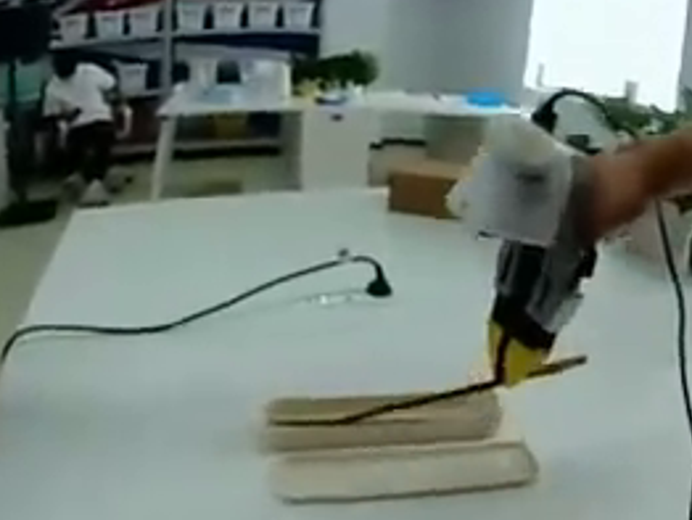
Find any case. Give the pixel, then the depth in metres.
(394, 468), 0.48 meters

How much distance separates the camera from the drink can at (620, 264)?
I'd need a view that shows the drink can, and this one doesn't.

